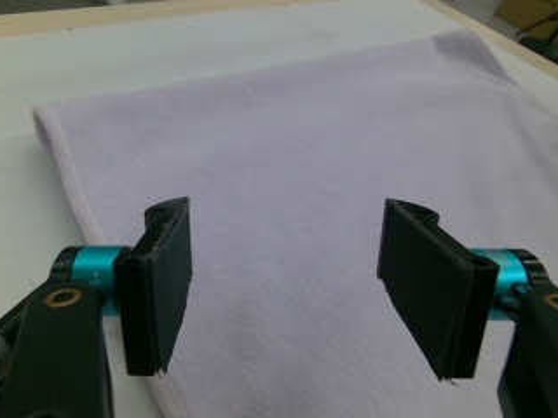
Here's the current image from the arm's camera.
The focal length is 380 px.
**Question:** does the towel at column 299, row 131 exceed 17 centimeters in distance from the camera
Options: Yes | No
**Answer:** Yes

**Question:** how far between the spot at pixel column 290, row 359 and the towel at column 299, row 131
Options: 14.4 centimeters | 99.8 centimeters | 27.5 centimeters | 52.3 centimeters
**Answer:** 14.4 centimeters

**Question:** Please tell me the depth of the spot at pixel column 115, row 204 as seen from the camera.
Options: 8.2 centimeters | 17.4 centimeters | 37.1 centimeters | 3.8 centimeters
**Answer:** 17.4 centimeters

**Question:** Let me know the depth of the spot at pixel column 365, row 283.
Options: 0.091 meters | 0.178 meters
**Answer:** 0.178 meters

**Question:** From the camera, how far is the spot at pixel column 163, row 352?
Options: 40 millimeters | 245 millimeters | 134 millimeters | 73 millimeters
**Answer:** 73 millimeters

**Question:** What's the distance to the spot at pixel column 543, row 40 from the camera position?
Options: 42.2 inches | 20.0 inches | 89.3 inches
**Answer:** 89.3 inches

